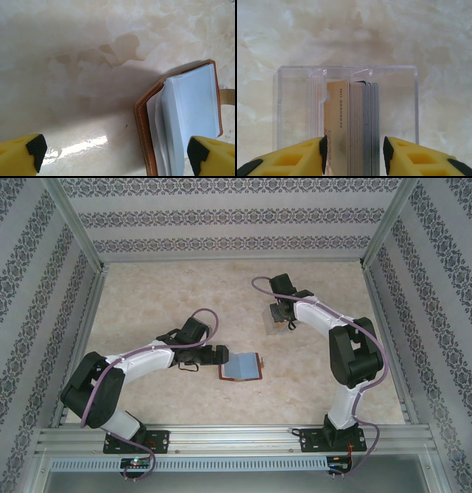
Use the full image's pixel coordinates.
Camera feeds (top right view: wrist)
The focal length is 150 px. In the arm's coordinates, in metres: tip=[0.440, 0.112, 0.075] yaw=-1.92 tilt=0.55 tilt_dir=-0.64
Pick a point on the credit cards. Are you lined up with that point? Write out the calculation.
Credit cards: at (358, 125)
Where the gripper would land: (355, 144)
Offset right in the image ≈ 0.002 m
Offset up in the image ≈ 0.013 m
Image right, in the arm's axes = (cos(yaw), sin(yaw)) = (cos(-1.92), sin(-1.92)) = (-0.342, -0.940)
Image up, in the arm's axes = (-sin(yaw), cos(yaw)) = (0.940, -0.342)
Move = offset right × image right + offset up × image up = 0.002 × (-0.342, -0.940) + 0.013 × (0.940, -0.342) = (0.012, -0.006) m
New position = tip + move = (0.440, 0.112) + (0.012, -0.006) = (0.452, 0.106) m
Distance to move = √(0.012² + (-0.006)²) = 0.013 m
Lined up (within 0.02 m)? 0.013 < 0.02, so yes
